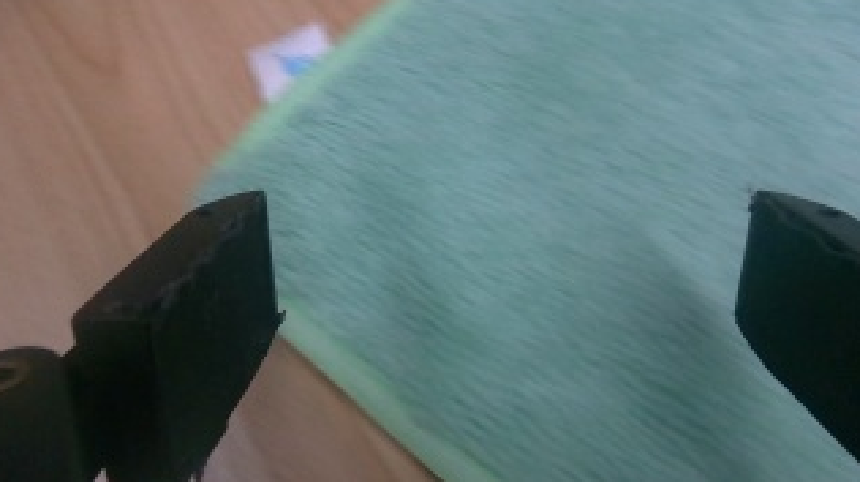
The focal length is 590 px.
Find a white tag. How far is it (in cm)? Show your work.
Location: (278, 58)
Edge pixels: (255, 79), (330, 45)
Span in the image = sqrt((330 - 255)^2 + (79 - 45)^2) = 82 px
Physical span: about 2.1 cm
Distance = focal length * physical span / span in the image = 590 * 2.1 / 82 = 15.1 cm
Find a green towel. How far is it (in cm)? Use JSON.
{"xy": [689, 34], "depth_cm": 14.8}
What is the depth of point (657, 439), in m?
0.11
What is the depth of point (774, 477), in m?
0.10
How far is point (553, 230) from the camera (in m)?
0.13
